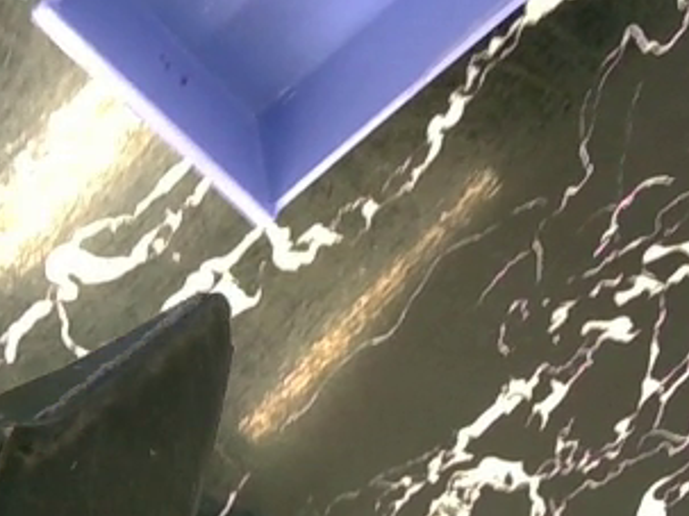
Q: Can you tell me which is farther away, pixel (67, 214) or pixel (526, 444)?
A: Pixel (526, 444).
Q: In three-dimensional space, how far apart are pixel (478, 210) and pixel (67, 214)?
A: Approx. 5.5 inches.
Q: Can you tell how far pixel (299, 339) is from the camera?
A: Approx. 13.2 inches.
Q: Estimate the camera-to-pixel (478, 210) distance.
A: Approx. 12.6 inches.
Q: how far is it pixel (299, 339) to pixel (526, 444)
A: Approx. 4.2 inches.
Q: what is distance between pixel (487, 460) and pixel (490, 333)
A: Approx. 2.3 inches.
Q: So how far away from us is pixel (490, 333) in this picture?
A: Approx. 13.5 inches.
